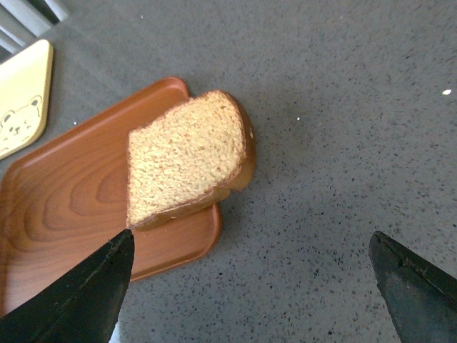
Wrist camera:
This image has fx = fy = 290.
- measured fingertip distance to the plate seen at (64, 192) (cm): 33.7
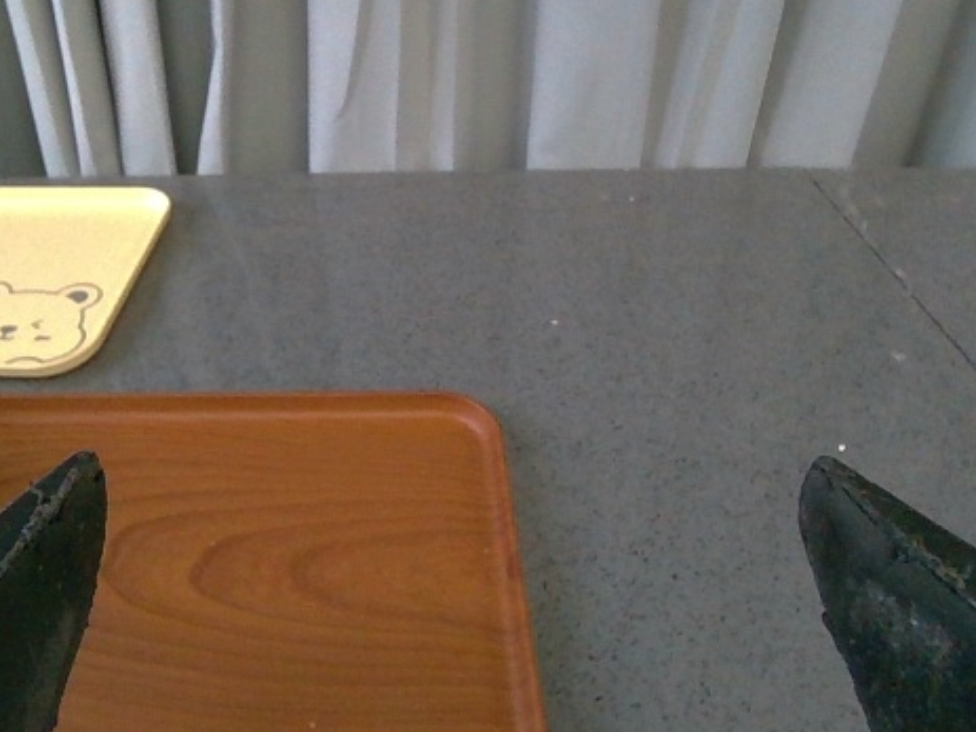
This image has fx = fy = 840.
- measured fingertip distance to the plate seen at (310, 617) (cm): 28.4
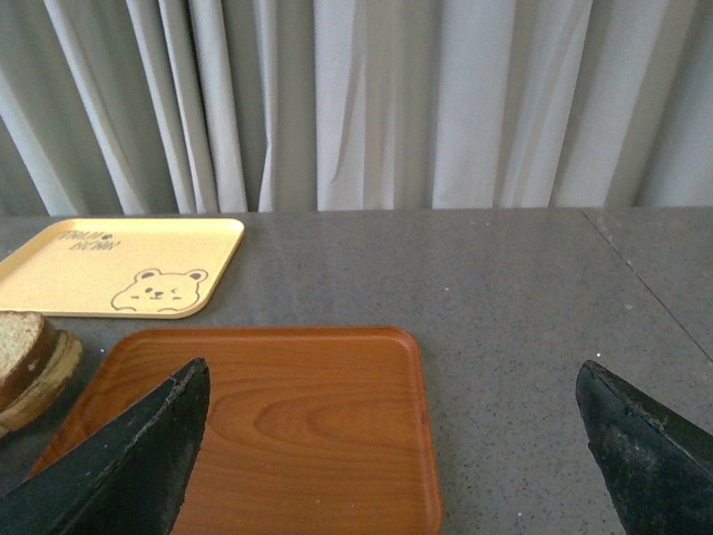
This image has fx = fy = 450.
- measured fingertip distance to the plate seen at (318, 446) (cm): 28.5
